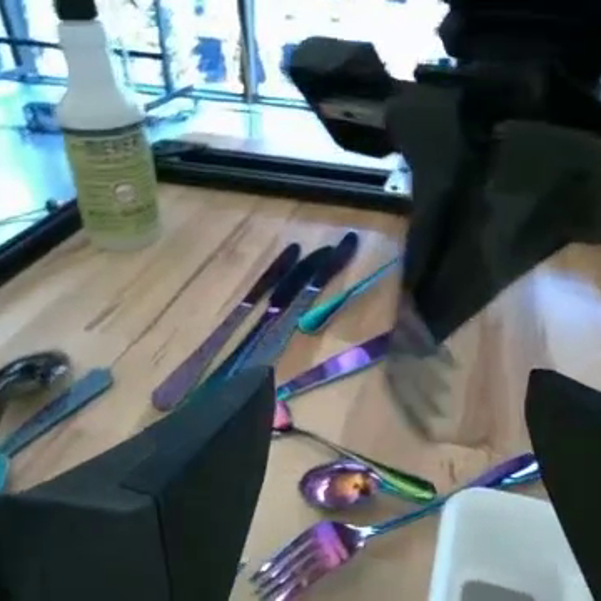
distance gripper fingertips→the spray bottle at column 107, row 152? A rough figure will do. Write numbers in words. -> Forty-two centimetres
